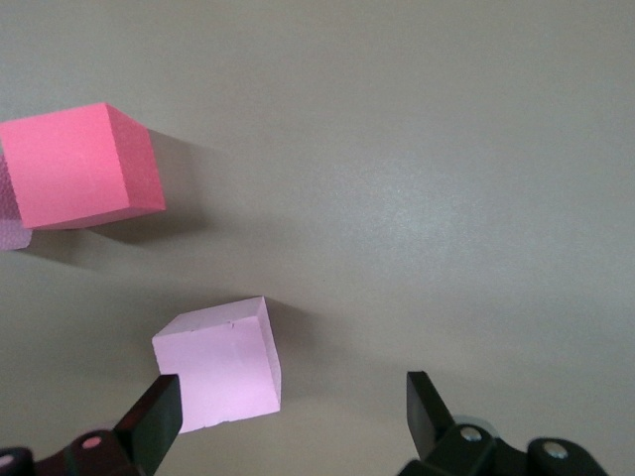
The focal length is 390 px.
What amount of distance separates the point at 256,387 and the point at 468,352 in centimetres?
16.8

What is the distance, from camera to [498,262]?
0.293m

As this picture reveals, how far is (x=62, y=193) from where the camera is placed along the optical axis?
21.0 cm

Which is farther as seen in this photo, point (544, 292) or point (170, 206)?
point (544, 292)

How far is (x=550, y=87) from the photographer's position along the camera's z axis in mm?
289

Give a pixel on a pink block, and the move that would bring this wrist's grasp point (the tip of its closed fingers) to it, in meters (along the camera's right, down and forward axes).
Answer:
[220, 364], offset (-0.046, 0.012, 0.057)

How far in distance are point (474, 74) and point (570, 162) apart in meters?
0.100

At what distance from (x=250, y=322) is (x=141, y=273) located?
0.104m

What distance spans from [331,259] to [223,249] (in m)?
0.079

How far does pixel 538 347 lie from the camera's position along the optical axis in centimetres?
29.9

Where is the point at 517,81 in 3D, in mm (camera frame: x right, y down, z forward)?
(149, -119, 287)

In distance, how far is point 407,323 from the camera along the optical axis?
29.0 centimetres

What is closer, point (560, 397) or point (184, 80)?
point (184, 80)

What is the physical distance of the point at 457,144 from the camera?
286 millimetres

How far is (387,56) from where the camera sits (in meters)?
0.279

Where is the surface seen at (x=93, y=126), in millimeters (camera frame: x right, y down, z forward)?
(-125, -62, 210)

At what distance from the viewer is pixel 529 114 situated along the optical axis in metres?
0.289

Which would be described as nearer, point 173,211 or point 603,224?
point 173,211
